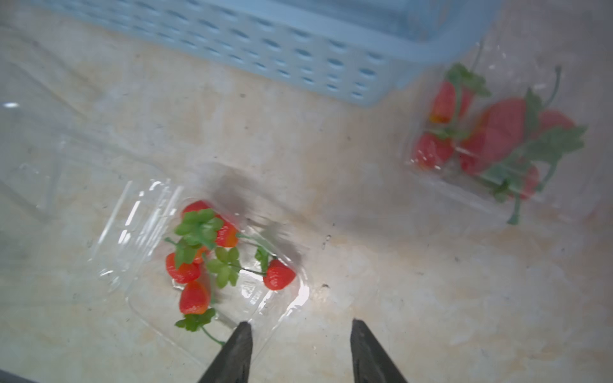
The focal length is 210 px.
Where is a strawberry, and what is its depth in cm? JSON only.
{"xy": [279, 277], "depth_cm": 15.1}
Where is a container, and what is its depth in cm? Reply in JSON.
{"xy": [541, 37], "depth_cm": 12.5}
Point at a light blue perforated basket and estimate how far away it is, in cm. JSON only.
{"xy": [360, 35], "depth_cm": 6.8}
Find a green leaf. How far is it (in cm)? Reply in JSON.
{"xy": [215, 265], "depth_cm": 15.0}
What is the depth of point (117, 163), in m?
0.163
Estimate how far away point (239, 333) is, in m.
0.079
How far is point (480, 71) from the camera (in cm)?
13.1
